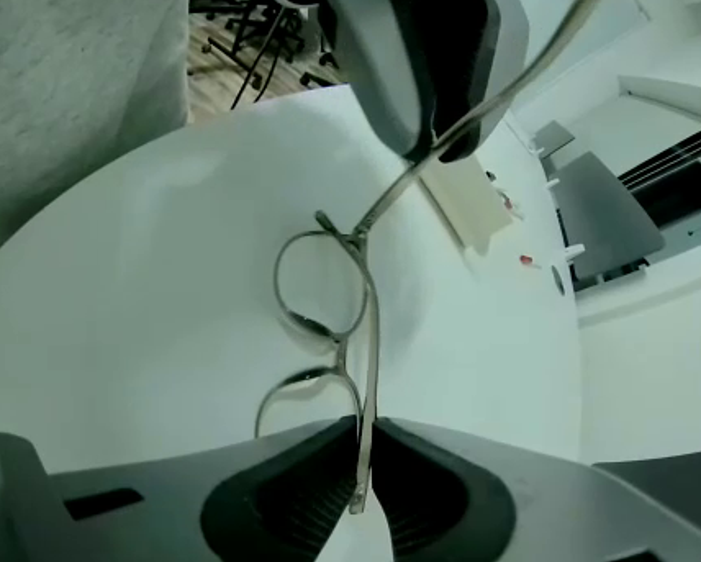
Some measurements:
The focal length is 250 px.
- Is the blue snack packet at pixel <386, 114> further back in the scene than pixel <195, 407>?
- I don't see any blue snack packet in this image.
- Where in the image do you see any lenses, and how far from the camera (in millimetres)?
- <326, 284>, 141 millimeters
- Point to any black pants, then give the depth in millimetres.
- The camera can't see the black pants from here.
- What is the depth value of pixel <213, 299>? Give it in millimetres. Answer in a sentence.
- It's roughly 107 millimeters from the lens.
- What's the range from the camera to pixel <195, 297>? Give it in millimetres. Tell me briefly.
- 103 millimeters from the camera.
